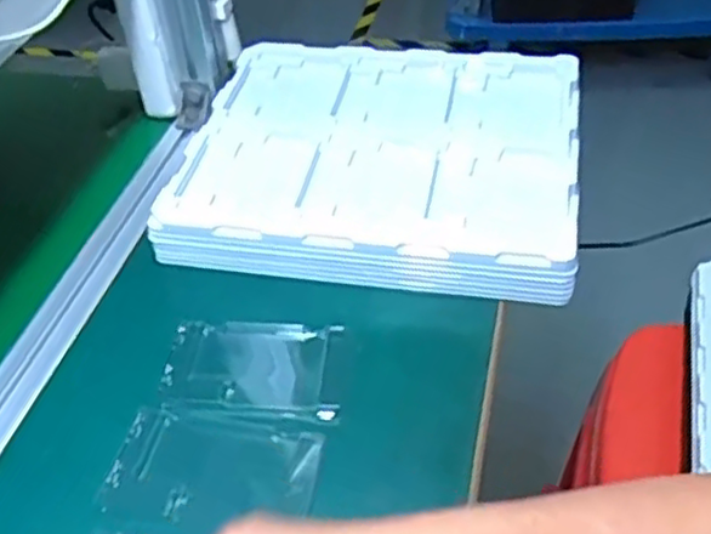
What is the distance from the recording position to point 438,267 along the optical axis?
0.585 metres

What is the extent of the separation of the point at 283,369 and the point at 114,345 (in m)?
0.135

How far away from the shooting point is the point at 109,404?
1.764ft

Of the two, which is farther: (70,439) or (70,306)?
(70,306)

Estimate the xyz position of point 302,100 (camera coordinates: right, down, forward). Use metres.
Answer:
(-0.048, -0.152, 0.733)

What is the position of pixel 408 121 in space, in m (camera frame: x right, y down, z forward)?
(0.045, -0.124, 0.694)

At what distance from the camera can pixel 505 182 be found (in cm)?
63.9

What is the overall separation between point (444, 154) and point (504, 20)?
4.939 feet

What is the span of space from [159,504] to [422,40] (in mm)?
2149

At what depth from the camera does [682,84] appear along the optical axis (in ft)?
6.489

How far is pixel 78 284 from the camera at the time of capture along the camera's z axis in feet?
1.992

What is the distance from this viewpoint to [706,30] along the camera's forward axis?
195.6 centimetres

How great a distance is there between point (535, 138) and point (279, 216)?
232mm

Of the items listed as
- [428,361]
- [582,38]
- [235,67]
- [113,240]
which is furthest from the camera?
[582,38]

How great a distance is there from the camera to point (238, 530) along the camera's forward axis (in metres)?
0.363

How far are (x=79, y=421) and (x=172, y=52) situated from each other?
1.228ft

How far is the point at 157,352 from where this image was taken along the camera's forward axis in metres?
0.565

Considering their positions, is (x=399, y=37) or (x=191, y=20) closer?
(x=191, y=20)

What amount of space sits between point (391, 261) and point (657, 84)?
161.7cm

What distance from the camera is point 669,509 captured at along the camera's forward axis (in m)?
0.396

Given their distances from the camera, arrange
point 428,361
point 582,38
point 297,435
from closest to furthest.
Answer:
point 297,435
point 428,361
point 582,38

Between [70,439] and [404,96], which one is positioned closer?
[70,439]

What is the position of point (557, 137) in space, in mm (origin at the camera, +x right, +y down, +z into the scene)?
(167, -107, 677)
